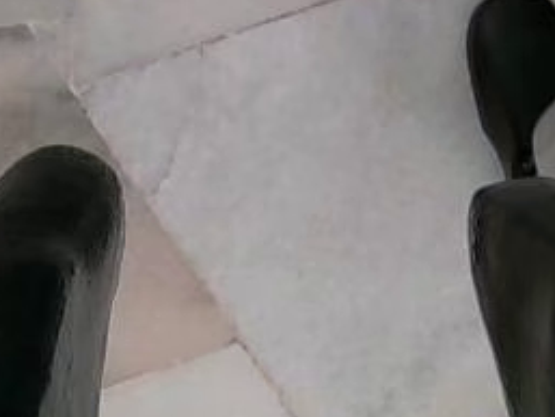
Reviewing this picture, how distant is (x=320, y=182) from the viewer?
64.0 cm

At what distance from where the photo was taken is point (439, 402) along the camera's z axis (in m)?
0.659

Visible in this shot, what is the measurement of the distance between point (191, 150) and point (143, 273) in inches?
4.07

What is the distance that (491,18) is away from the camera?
0.590 metres

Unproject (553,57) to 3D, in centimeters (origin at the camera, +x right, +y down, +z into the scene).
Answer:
(17.8, -9.8, 56.6)

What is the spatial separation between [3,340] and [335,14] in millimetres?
577

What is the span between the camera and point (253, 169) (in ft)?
2.115

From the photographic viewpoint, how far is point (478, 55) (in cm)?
59.4

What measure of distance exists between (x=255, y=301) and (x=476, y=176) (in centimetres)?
18.7

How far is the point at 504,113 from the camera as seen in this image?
56.9 centimetres

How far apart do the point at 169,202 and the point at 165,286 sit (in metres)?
0.066

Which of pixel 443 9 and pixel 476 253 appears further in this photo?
pixel 443 9

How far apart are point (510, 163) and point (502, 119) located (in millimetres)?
30

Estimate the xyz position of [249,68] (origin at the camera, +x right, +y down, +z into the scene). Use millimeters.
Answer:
(-21, -102, 631)

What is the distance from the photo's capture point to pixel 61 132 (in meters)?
0.657

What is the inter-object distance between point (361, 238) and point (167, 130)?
0.164 meters

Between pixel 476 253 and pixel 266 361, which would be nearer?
pixel 476 253

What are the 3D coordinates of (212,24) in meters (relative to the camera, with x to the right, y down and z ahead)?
(-0.048, -0.134, 0.629)

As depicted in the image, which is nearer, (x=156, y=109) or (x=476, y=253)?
(x=476, y=253)

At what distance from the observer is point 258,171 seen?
2.115ft

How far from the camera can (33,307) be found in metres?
0.065
